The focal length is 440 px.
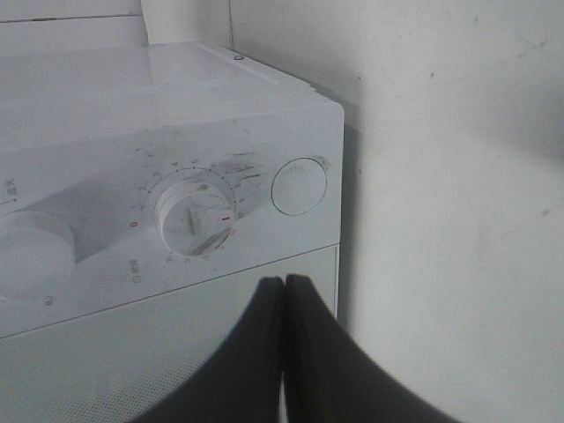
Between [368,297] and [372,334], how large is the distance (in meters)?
0.027

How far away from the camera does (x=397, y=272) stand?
0.848ft

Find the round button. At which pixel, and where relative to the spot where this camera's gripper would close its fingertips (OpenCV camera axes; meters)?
(300, 186), offset (0.010, -0.036, 0.129)

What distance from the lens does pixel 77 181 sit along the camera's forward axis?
200 mm

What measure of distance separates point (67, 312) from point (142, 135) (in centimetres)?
9.9

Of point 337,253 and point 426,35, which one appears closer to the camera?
point 426,35

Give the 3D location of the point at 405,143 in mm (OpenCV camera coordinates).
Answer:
(64, -26, 228)

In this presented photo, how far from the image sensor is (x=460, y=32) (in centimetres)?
18.3

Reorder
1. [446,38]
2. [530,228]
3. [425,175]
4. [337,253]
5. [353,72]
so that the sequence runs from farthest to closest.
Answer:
[337,253], [353,72], [425,175], [446,38], [530,228]

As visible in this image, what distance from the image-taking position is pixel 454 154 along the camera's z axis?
0.199 m

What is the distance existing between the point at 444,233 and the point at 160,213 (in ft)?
0.450

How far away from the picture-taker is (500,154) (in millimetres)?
176

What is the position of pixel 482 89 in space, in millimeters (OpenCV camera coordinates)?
(80, -42, 178)

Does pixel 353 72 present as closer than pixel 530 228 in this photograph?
No

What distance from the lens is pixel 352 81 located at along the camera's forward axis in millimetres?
263

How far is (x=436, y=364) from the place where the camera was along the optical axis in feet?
0.789

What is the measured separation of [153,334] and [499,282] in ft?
0.594

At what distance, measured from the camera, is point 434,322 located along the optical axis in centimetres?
23.5
